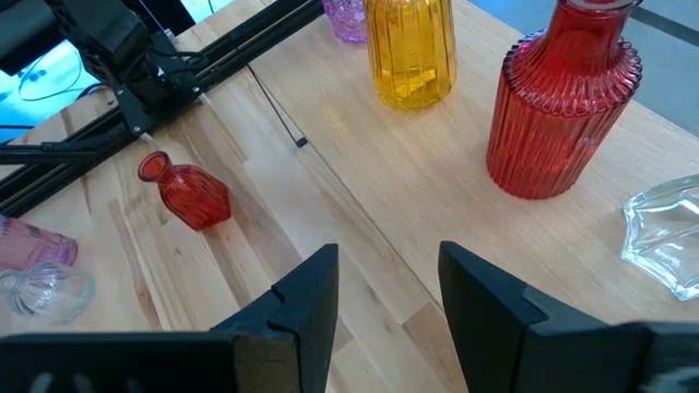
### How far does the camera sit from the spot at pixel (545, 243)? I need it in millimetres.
217 mm.

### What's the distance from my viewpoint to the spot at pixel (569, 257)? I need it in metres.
0.210 m.

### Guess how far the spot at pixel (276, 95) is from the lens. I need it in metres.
0.327 m.

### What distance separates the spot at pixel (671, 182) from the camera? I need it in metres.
0.193 m.

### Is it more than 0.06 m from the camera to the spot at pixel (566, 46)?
Yes.

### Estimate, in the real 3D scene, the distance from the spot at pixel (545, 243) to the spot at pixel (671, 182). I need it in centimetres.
7.2 cm.

